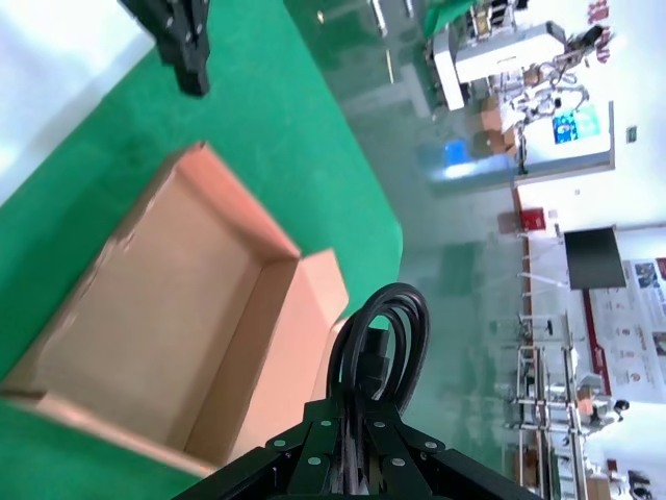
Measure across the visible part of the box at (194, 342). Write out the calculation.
Actual size: about 25.5 cm
Opposite edges: (120, 444), (279, 228)
Size in the image = sqrt((279 - 120)^2 + (444 - 228)^2) = 268 px
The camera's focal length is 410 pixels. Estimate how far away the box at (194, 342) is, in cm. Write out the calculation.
Depth = focal length * actual size / size in the image = 410 * 25.5 / 268 = 39.0 cm
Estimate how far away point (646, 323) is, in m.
4.974
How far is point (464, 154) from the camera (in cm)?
504.0
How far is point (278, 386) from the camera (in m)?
0.458
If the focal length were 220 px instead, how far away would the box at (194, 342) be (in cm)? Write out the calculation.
Depth = focal length * actual size / size in the image = 220 * 25.5 / 268 = 20.9 cm
